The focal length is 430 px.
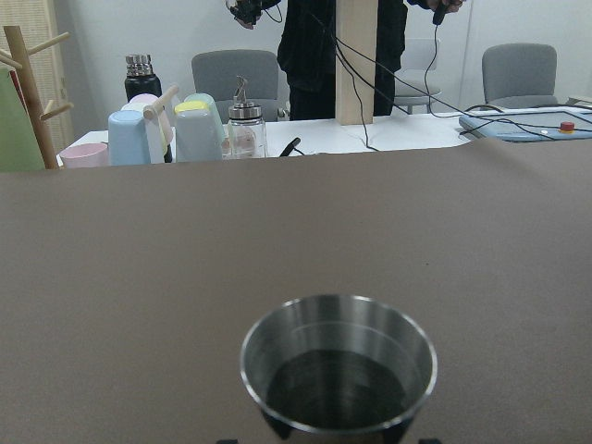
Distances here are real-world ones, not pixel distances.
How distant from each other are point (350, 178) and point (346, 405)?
0.435m

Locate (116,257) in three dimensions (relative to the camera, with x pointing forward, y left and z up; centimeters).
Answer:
(38.4, 16.1, -3.0)

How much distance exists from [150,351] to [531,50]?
2.327m

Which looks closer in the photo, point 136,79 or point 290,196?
point 290,196

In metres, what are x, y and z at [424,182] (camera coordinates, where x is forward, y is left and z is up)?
(0.525, -0.156, 0.051)

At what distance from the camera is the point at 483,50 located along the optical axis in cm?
244.0

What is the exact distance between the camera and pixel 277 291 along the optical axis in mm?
330

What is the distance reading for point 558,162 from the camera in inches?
22.69

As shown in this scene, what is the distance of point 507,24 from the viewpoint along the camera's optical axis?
2.398 metres

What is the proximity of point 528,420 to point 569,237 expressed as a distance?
0.232 metres

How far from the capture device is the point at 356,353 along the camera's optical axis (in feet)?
0.418

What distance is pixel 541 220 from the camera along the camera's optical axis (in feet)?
1.391

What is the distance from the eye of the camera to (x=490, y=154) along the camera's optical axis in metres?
0.609

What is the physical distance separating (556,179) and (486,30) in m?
2.267

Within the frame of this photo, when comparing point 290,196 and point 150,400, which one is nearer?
point 150,400

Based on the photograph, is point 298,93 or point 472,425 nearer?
point 472,425

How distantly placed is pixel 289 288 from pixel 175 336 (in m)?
0.092

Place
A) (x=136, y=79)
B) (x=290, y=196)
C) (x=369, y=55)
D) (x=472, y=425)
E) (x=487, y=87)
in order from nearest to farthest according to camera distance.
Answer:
1. (x=472, y=425)
2. (x=290, y=196)
3. (x=136, y=79)
4. (x=369, y=55)
5. (x=487, y=87)

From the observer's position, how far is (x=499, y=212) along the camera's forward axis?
44.4 cm

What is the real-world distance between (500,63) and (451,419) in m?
2.186

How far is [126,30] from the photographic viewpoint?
7.153ft

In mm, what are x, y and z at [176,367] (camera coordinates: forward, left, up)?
(262, 73, -87)

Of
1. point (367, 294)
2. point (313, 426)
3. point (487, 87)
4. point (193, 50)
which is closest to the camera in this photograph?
point (313, 426)
